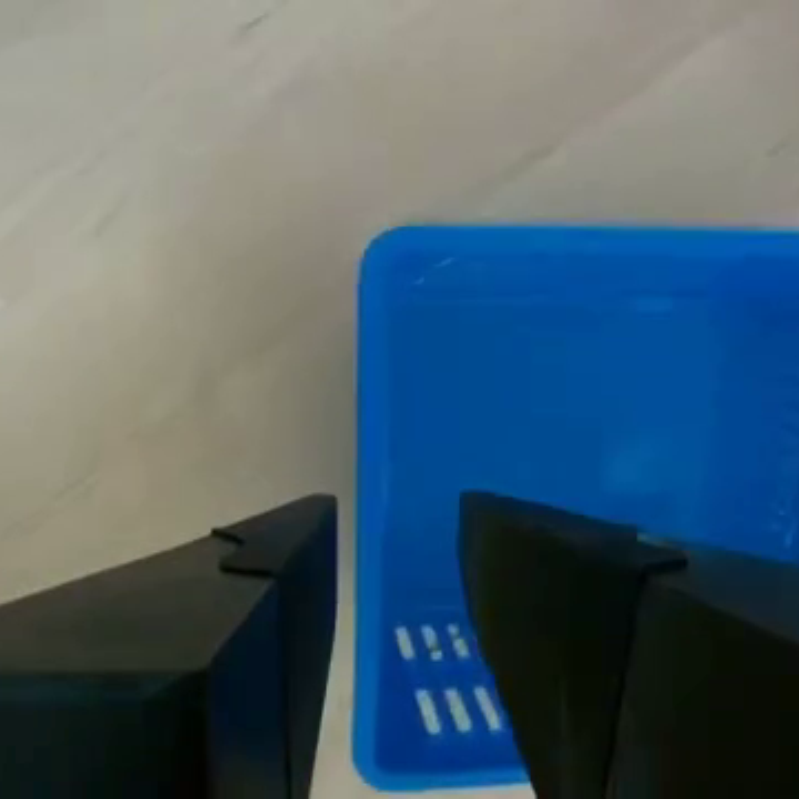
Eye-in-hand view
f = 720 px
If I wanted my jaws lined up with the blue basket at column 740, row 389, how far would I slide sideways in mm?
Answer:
right 116
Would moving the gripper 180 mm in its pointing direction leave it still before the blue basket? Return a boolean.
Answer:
false
